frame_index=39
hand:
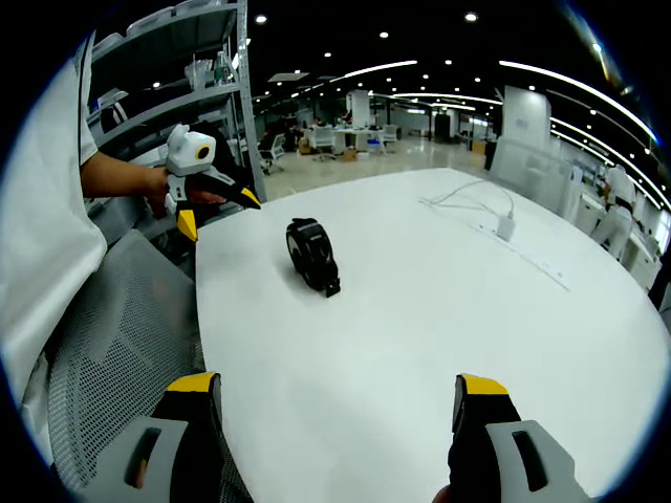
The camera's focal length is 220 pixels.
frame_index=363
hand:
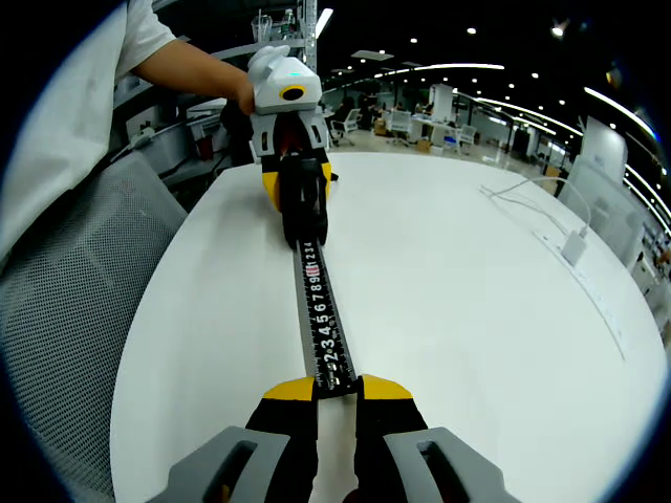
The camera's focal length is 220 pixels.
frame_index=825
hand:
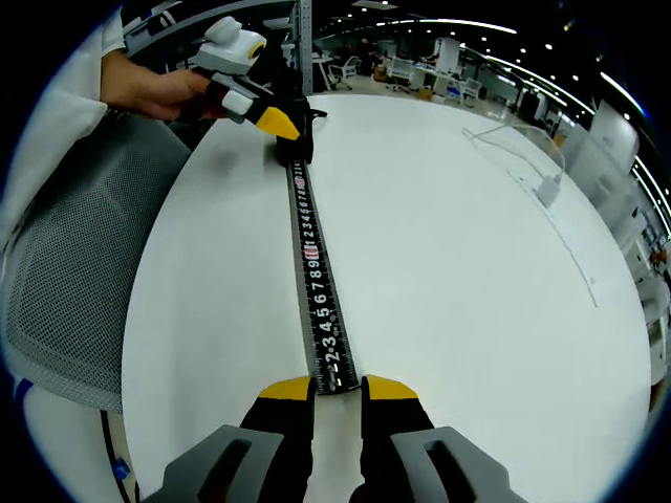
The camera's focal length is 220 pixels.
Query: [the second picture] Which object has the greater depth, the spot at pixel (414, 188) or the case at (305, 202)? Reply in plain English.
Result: The spot at pixel (414, 188) is the farther one.
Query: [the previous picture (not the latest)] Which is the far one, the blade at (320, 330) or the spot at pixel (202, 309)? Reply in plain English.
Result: The spot at pixel (202, 309) is further.
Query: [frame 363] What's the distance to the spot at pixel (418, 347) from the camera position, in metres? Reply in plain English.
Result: I'd say 0.140 m.
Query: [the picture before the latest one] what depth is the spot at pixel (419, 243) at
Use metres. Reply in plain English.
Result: I'd estimate 0.230 m.
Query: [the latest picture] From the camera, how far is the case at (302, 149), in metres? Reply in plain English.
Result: Around 0.244 m.
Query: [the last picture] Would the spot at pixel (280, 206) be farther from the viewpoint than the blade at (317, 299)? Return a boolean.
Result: true
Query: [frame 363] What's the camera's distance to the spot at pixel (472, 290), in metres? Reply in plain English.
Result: Its depth is about 0.175 m.
